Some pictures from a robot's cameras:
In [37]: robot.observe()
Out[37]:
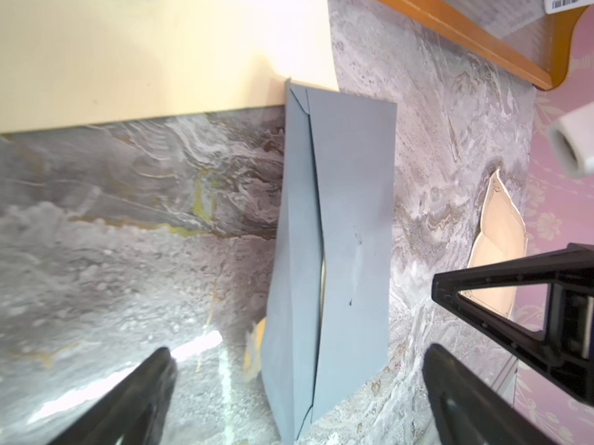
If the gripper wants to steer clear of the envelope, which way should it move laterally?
Left
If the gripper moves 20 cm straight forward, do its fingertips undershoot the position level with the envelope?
No
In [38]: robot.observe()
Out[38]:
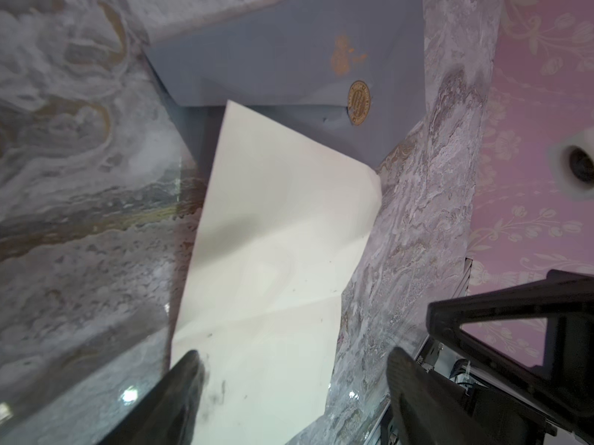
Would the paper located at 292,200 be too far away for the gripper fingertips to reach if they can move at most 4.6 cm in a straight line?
Yes
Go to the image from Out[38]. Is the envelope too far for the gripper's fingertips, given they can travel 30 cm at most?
No
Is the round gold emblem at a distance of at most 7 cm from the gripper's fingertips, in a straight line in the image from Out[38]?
No
